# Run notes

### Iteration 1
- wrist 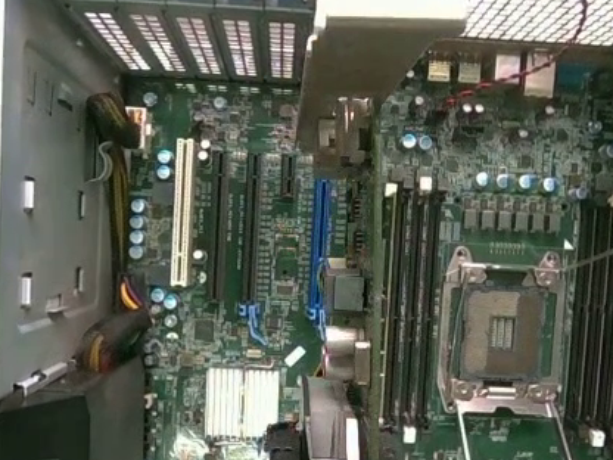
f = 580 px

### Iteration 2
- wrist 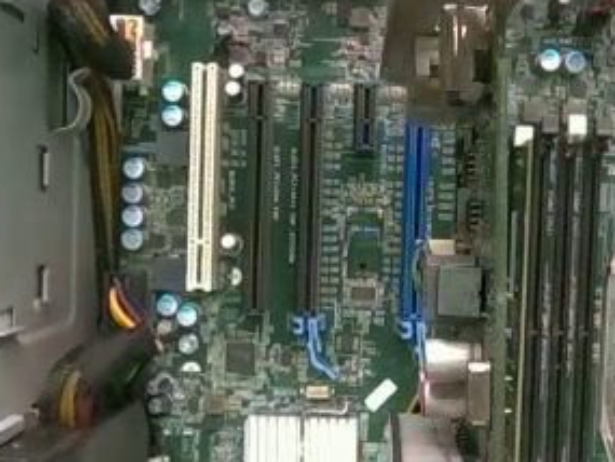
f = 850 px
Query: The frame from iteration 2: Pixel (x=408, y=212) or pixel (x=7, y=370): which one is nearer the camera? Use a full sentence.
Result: Of pixel (x=408, y=212) and pixel (x=7, y=370), nearest the camera position is pixel (x=7, y=370).
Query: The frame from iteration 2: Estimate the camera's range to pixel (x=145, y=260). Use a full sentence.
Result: The distance between the lens and pixel (x=145, y=260) is 339 mm.
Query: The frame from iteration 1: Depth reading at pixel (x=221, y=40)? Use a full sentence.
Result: Relative to the camera, pixel (x=221, y=40) sits at a depth of 288 mm.
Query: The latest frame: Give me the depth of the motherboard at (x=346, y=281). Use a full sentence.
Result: In camera coordinates, the motherboard at (x=346, y=281) has a depth of 335 mm.
